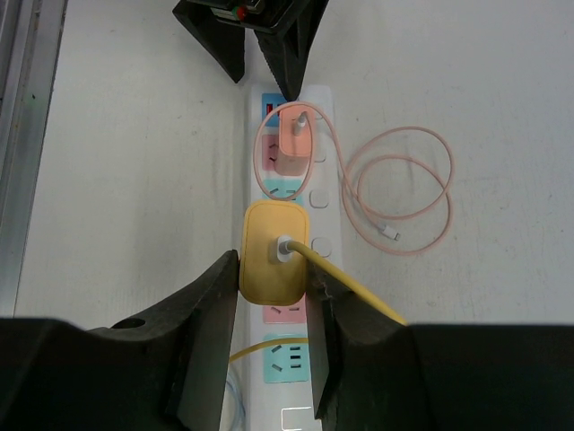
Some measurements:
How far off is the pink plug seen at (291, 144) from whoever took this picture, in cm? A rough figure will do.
26cm
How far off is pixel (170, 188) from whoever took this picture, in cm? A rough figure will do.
32cm
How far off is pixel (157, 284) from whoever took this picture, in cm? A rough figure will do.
29cm
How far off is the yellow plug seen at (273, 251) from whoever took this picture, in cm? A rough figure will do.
14cm
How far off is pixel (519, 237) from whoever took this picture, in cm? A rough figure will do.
35cm
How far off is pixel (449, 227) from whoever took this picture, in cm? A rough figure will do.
34cm
